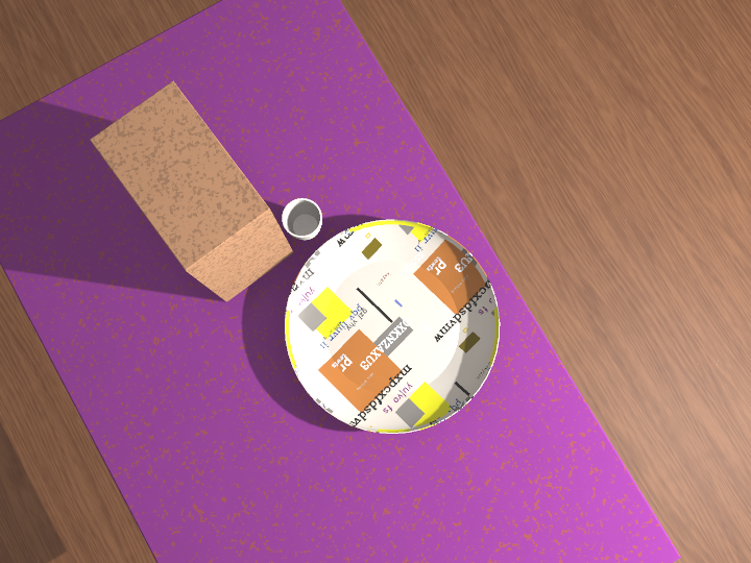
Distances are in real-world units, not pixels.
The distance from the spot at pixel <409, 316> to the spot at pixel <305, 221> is 168 mm.
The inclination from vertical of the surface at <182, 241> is 90 degrees.
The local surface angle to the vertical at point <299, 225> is 88 degrees.
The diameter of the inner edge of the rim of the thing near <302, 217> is 42 mm.
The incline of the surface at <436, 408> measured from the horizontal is 26 degrees.
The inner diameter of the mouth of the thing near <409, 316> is 245 mm.
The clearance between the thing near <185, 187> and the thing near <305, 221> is 7 mm.
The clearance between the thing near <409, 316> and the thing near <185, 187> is 23 mm.
